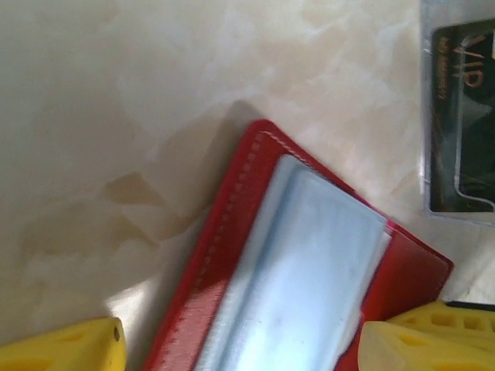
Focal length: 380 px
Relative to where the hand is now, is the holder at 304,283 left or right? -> right
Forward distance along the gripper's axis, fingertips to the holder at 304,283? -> 1.2 inches
